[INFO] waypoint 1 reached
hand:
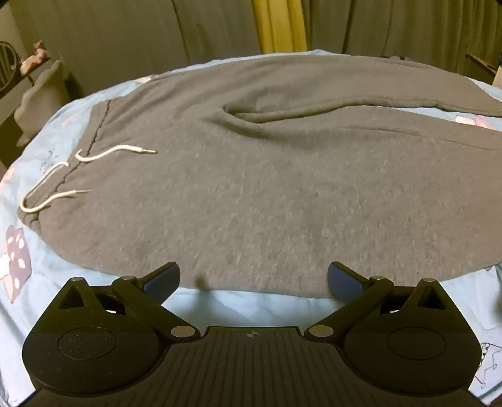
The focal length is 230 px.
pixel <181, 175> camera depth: 25.2 centimeters
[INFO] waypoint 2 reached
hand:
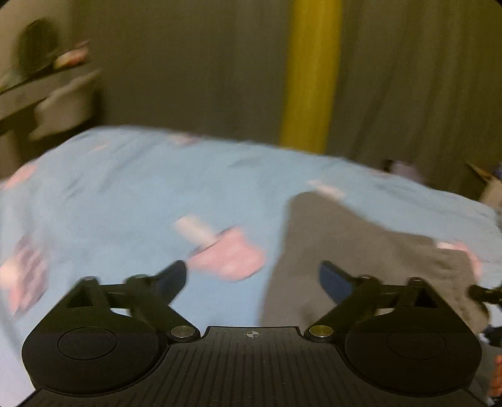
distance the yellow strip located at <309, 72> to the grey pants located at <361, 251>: 105.8 centimeters
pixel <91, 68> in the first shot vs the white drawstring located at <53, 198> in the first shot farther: pixel <91, 68> in the first shot
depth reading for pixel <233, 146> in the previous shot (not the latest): 26.9 centimeters
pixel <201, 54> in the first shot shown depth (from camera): 113.4 centimeters
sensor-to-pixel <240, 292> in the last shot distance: 29.9 centimeters
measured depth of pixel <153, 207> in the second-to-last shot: 23.0 centimeters
